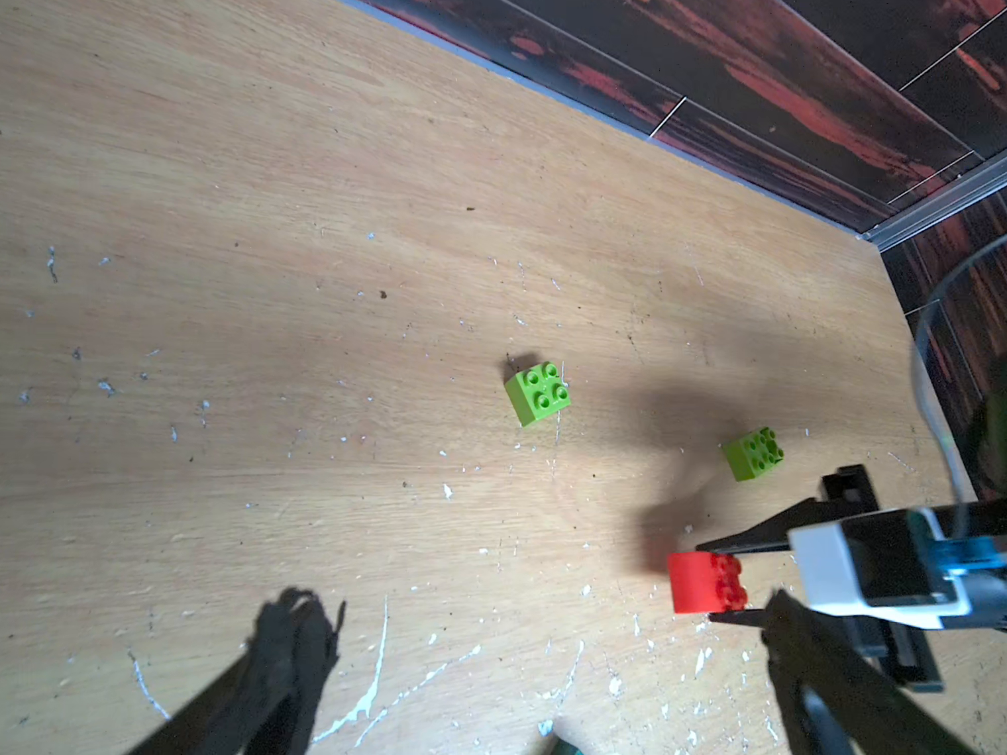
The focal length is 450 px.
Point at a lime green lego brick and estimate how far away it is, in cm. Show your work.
Position in the image: (534, 388)
Opposite edges: (512, 404), (562, 381)
Size in pixels = √((562 - 512)² + (404 - 381)²) = 55 px
Real size ≈ 3.6 cm
Distance = focal length × real size / size in pixels = 450 × 3.6 / 55 = 29.5 cm
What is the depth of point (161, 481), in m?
0.204
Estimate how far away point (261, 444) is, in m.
0.228
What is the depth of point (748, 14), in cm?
41.6
